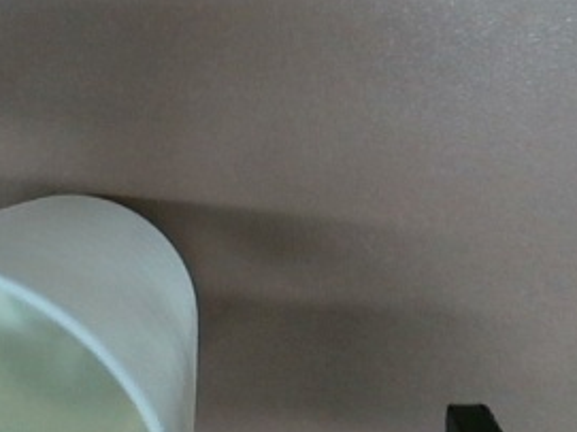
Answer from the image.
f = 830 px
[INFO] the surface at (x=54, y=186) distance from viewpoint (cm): 18.7
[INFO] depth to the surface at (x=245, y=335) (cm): 19.4
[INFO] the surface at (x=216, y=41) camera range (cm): 17.8
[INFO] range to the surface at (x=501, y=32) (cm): 17.5
